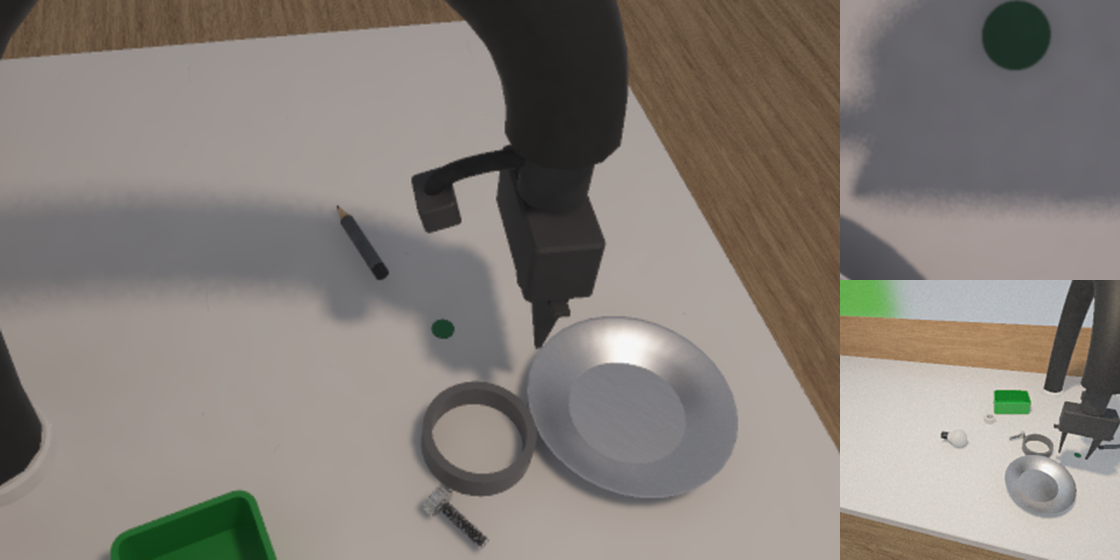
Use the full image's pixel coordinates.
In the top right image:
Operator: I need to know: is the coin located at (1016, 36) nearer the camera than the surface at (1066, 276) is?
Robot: Yes
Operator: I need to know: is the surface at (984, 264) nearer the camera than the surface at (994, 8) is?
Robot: No
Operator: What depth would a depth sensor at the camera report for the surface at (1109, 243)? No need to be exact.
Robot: 19 cm
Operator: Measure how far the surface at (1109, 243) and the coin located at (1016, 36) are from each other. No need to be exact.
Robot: 8 cm
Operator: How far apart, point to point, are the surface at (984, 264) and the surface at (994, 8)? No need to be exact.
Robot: 9 cm
